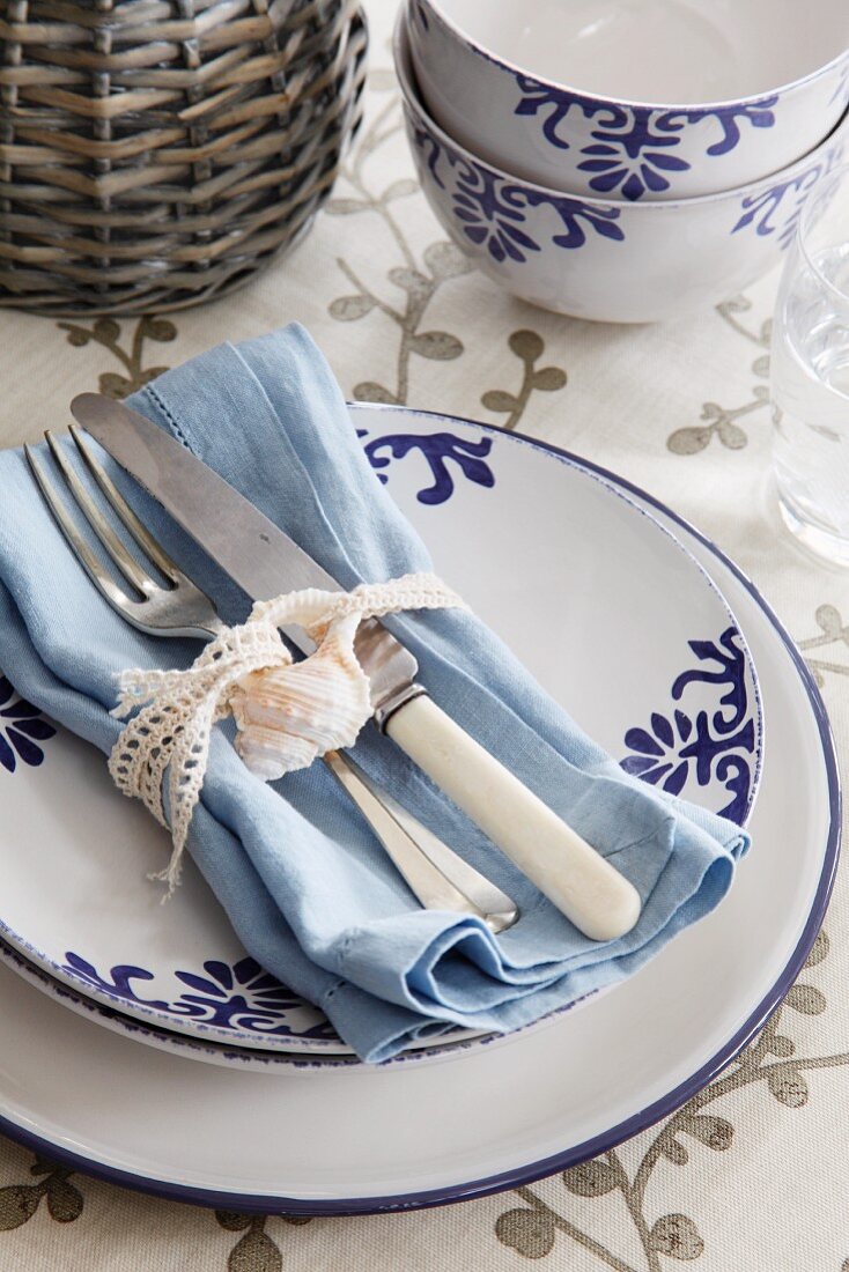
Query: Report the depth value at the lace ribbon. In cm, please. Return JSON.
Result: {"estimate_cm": 55}
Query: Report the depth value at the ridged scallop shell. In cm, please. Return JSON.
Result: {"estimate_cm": 54}
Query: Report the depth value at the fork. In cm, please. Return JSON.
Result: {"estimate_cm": 59}
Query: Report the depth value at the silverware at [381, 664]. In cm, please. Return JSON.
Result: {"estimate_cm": 57}
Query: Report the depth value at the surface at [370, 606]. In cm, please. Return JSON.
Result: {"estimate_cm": 57}
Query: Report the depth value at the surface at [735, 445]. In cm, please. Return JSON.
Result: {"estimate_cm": 74}
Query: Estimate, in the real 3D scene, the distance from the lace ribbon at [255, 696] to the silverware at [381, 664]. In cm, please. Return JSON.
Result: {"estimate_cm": 4}
